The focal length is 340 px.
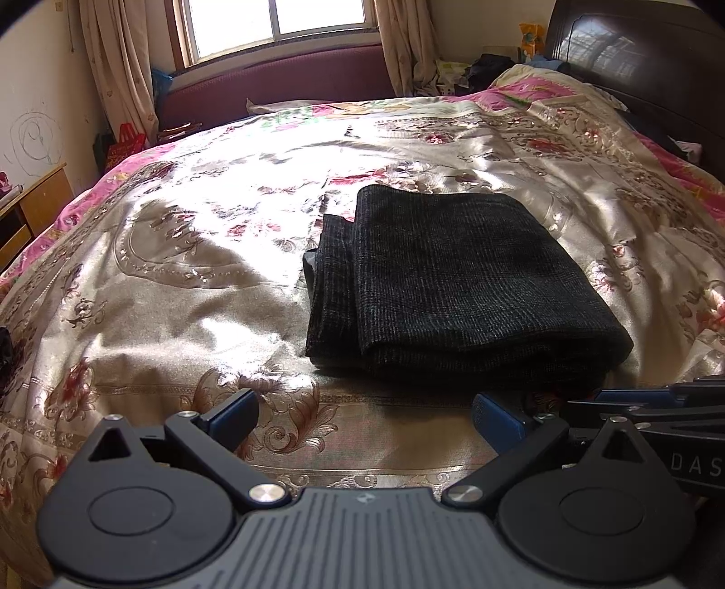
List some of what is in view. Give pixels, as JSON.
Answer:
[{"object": "headboard", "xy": [644, 68]}]

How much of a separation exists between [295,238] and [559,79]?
1123 mm

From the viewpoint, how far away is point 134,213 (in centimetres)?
51.7

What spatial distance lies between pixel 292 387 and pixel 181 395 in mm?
85

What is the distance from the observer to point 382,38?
1.697 meters

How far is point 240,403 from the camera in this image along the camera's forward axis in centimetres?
12.4

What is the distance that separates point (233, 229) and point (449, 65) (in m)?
2.176

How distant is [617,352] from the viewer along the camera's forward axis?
20.1 cm

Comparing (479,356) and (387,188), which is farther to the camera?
(387,188)

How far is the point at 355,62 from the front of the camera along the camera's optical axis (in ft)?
6.012

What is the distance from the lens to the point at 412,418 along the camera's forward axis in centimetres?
19.4

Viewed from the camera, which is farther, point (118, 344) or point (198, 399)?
point (118, 344)

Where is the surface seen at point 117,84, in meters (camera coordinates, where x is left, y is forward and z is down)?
(1.754, 1.482, -1.625)

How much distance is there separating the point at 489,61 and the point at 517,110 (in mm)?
1023

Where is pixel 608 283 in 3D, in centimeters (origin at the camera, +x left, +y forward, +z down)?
(-23.5, 26.7, -2.9)

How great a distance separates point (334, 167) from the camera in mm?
573

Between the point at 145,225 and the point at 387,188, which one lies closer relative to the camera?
the point at 387,188

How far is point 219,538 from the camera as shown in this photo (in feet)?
0.146
